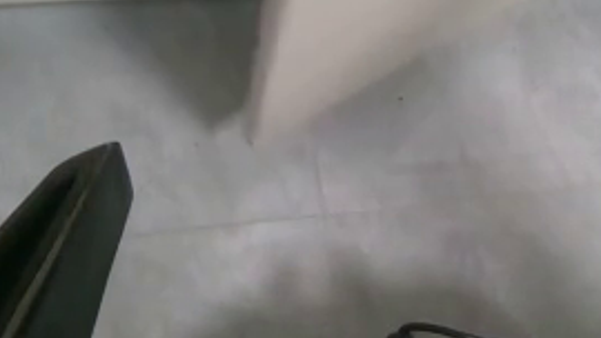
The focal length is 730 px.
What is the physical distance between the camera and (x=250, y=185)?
0.844 m

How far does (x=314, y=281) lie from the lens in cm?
82.7

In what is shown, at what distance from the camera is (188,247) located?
0.820 m

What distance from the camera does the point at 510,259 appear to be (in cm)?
86.2

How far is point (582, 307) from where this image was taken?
858mm

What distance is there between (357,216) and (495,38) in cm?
30.4

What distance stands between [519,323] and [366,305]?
190mm

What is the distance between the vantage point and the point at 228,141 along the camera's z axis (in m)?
0.853

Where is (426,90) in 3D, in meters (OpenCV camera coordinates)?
(0.160, -0.100, 0.900)

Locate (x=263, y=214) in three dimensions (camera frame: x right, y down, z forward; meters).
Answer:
(-0.040, 0.053, 0.838)

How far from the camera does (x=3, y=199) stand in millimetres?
806

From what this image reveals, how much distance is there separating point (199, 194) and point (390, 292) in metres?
0.249

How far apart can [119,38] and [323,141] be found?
268 millimetres

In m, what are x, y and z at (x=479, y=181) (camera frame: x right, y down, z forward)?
(0.225, 0.015, 0.882)

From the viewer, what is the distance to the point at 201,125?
0.854m

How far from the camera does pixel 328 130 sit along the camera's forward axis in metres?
0.872

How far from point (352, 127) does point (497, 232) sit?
8.63 inches

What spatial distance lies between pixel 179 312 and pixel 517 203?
0.428m
